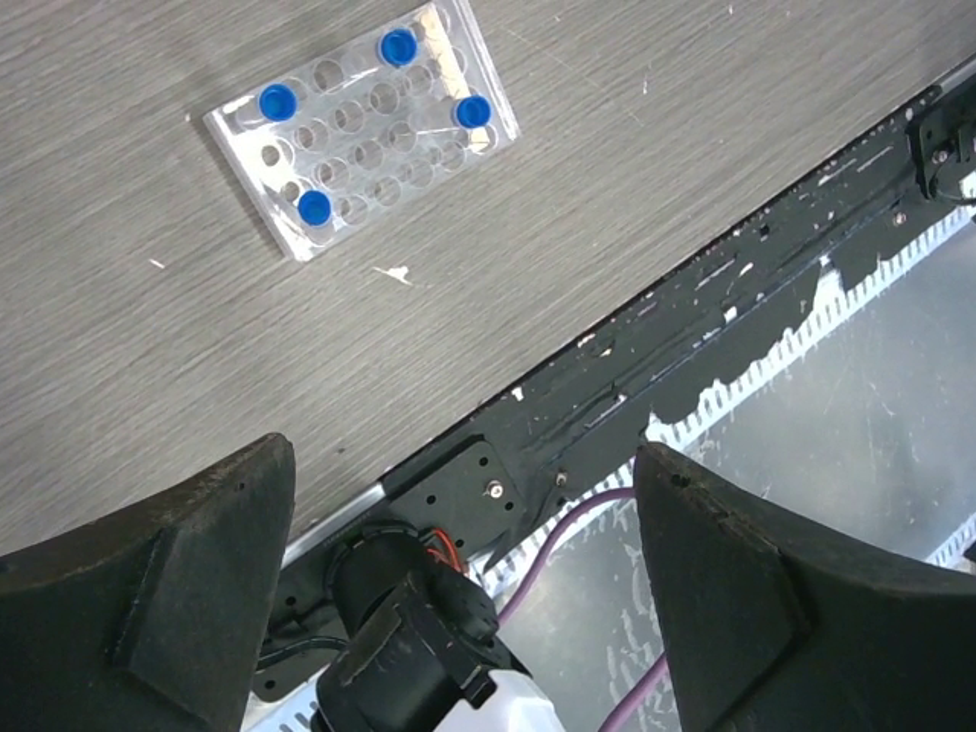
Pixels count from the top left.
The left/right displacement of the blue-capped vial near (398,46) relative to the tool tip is 2.6 cm left.
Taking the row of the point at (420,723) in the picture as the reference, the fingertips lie above it.
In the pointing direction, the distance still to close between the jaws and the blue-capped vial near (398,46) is 17.7 cm.
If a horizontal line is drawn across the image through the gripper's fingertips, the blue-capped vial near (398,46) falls above it.
